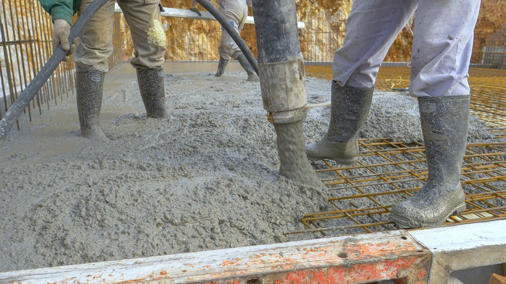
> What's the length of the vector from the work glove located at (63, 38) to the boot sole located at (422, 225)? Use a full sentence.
Taking depth into account, the work glove located at (63, 38) and the boot sole located at (422, 225) are 1.6 metres apart.
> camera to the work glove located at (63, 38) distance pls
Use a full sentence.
The picture puts the work glove located at (63, 38) at a depth of 2.5 metres.
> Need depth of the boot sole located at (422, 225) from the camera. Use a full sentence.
The boot sole located at (422, 225) has a depth from the camera of 2.1 metres.
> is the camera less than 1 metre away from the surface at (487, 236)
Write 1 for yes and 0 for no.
0
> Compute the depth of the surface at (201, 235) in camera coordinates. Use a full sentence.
In this image, the depth of the surface at (201, 235) is roughly 2.1 metres.
